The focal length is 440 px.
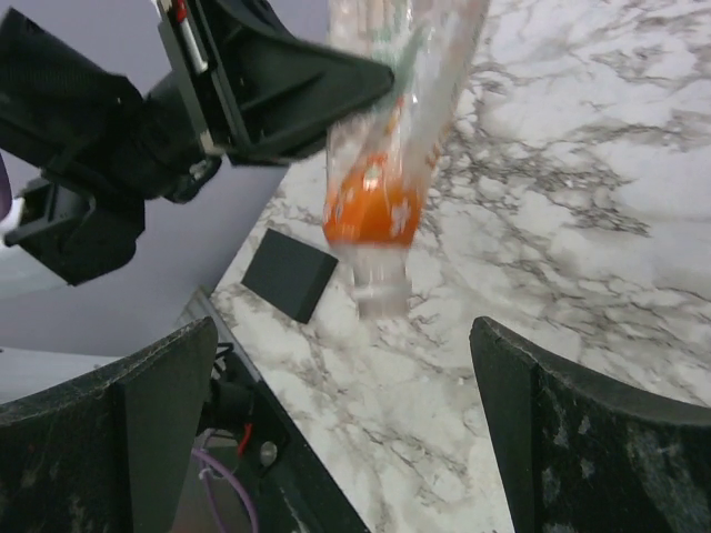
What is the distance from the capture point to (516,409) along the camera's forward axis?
0.106 metres

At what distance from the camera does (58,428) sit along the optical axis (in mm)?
71

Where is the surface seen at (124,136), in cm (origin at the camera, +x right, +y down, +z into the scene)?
(-14.8, -8.4, 27.2)

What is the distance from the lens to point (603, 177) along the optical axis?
1.336 feet

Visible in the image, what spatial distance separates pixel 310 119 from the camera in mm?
221

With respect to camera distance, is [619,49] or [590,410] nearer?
[590,410]

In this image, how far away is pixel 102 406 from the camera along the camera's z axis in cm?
8.3

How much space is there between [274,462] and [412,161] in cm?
47.9

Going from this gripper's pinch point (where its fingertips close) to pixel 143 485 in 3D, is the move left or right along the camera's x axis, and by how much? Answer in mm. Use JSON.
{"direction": "left", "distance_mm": 43}

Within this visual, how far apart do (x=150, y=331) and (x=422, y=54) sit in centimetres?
77.0

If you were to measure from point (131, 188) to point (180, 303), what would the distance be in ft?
1.838

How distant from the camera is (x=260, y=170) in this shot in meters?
0.782

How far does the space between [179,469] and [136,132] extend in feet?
0.732

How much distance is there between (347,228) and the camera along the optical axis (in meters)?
0.186

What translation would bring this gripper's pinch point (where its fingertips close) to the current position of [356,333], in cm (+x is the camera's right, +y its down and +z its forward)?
(0.2, 5.9, 38.5)

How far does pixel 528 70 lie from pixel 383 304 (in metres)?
0.436

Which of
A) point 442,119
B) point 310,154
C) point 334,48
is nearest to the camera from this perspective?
point 442,119

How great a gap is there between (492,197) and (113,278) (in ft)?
2.011

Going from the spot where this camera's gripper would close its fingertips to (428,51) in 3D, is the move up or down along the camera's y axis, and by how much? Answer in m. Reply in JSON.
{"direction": "up", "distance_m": 0.111}

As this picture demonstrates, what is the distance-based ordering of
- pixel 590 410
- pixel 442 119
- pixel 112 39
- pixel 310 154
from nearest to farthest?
pixel 590 410
pixel 442 119
pixel 310 154
pixel 112 39

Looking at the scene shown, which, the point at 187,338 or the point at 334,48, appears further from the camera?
the point at 334,48

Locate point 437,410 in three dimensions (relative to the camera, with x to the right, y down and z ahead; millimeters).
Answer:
(78, 140, 432)

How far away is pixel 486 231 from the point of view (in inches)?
18.43

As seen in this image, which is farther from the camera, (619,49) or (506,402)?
(619,49)

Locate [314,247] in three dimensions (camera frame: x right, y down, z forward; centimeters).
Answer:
(-6.4, -3.3, 64.0)

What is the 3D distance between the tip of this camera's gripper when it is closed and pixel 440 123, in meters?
0.099

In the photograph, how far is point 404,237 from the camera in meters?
0.190
